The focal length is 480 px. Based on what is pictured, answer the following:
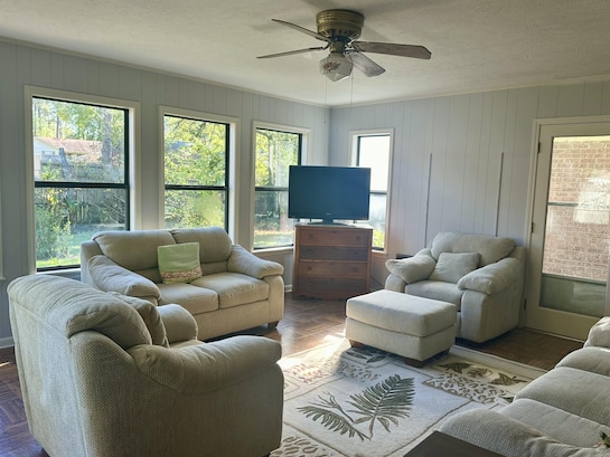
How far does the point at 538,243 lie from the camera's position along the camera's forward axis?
482cm

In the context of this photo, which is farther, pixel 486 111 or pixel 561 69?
pixel 486 111

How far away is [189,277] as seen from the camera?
14.4ft

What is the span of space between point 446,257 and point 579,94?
6.46 ft

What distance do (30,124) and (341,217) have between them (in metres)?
3.38

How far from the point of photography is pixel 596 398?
220 cm

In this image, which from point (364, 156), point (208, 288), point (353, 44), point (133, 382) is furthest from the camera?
point (364, 156)

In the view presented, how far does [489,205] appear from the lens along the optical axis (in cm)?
517

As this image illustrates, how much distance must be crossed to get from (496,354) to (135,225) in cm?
352

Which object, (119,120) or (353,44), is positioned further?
(119,120)

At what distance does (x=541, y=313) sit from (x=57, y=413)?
4.42 m

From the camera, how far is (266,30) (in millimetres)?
3348

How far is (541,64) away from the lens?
4011 mm

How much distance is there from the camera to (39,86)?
3.96m

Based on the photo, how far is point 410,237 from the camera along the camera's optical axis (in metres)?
5.86

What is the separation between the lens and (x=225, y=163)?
554cm

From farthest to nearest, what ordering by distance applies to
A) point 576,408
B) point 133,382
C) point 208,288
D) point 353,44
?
point 208,288, point 353,44, point 576,408, point 133,382

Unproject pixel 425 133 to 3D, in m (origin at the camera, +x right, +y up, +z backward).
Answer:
(1.42, 1.12, -5.67)

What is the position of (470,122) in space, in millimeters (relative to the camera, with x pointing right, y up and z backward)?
(1811, 1162, -5272)

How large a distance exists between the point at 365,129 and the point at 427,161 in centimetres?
100

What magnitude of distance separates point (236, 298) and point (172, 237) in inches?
36.3

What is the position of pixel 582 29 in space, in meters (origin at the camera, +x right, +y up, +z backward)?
(1.77, 1.27, -3.08)
